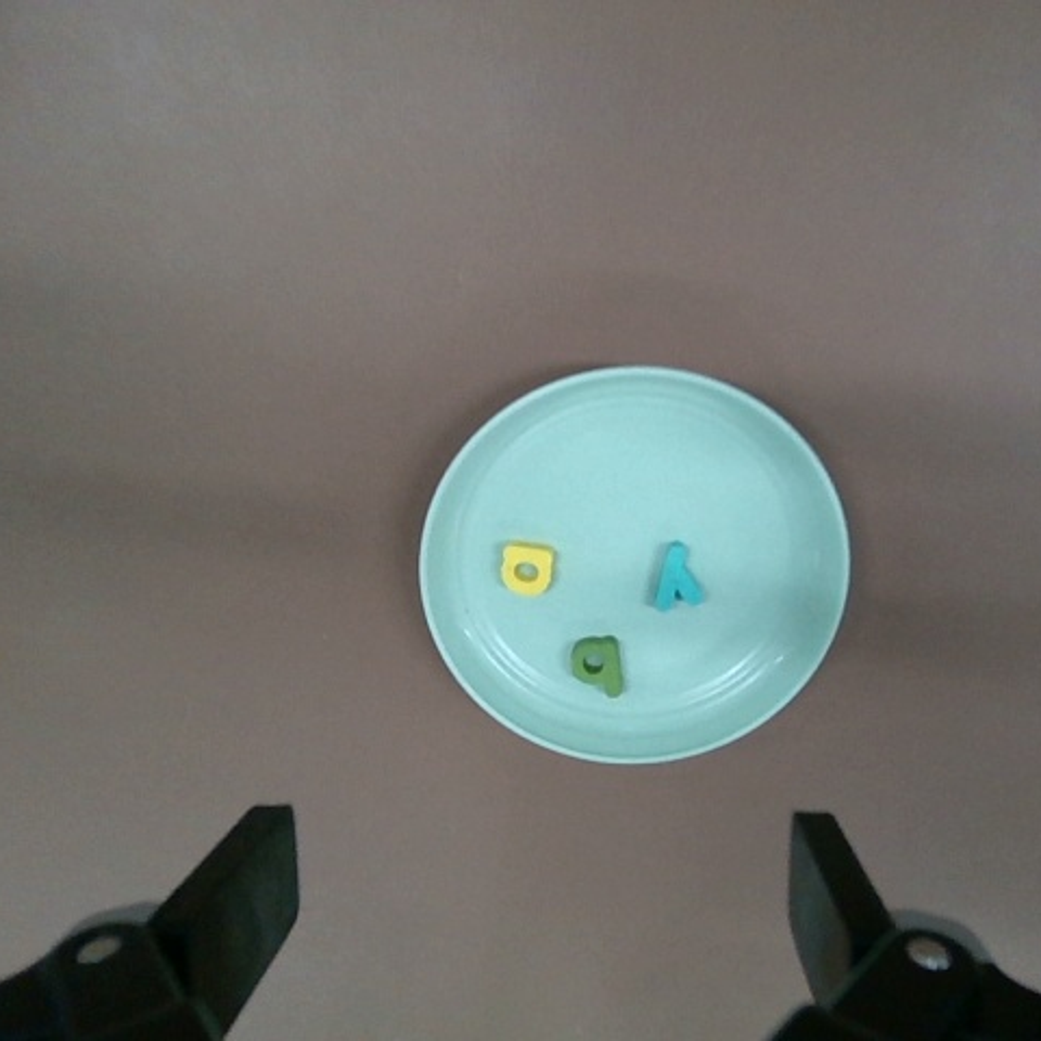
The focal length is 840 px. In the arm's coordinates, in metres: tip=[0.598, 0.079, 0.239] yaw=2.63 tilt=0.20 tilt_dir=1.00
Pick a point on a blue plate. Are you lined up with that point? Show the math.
Blue plate: at (608, 467)
Where the gripper would land: (583, 489)
Error right in the image ≈ 0.012 m
Error up in the image ≈ 0.010 m
Image right, in the arm's axes = (cos(yaw), sin(yaw)) = (cos(2.63), sin(2.63)) = (-0.872, 0.490)
Image up, in the arm's axes = (-sin(yaw), cos(yaw)) = (-0.490, -0.872)
Move = error right × image right + error up × image up = 0.012 × (-0.872, 0.490) + 0.010 × (-0.490, -0.872) = (-0.015, -0.003) m
Target = tip + move = (0.598, 0.079) + (-0.015, -0.003) = (0.583, 0.076) m
Length of the move = √((-0.015)² + (-0.003)²) = 0.015 m
Lined up (within 0.02 m)? 0.015 < 0.02, so yes
